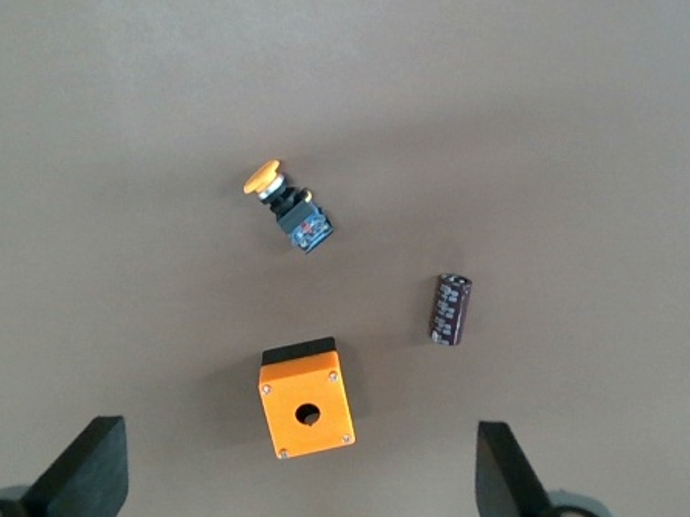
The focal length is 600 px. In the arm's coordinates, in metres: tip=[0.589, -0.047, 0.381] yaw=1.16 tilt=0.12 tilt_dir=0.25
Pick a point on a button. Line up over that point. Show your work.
Button: pixel (290, 204)
Spot straight below the gripper: (298, 200)
Gap right in the image ≈ -0.006 m
Gap up in the image ≈ -0.003 m
Image right, in the arm's axes = (cos(yaw), sin(yaw)) = (cos(1.16), sin(1.16)) = (0.399, 0.917)
Image up, in the arm's axes = (-sin(yaw), cos(yaw)) = (-0.917, 0.399)
Move = gap right · image right + gap up · image up = -0.006 · (0.399, 0.917) + (-0.003) · (-0.917, 0.399) = (0.000, -0.007) m
Target = tip + move = (0.589, -0.047) + (0.000, -0.007) = (0.589, -0.054) m
Length of the move = √(0.000² + (-0.007)²) = 0.007 m
Lined up to begin with (within 0.02 m)? 0.007 < 0.02, so yes
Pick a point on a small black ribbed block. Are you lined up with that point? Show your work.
Small black ribbed block: pixel (451, 309)
Spot straight below the gripper: (298, 200)
Gap right in the image ≈ 0.137 m
Gap up in the image ≈ -0.107 m
Image right, in the arm's axes = (cos(yaw), sin(yaw)) = (cos(1.16), sin(1.16)) = (0.399, 0.917)
Image up, in the arm's axes = (-sin(yaw), cos(yaw)) = (-0.917, 0.399)
Move = gap right · image right + gap up · image up = 0.137 · (0.399, 0.917) + (-0.107) · (-0.917, 0.399) = (0.153, 0.083) m
Target = tip + move = (0.589, -0.047) + (0.153, 0.083) = (0.742, 0.036) m
Length of the move = √(0.153² + 0.083²) = 0.174 m
Lined up (within 0.02 m)? 0.174 ≥ 0.02, so no
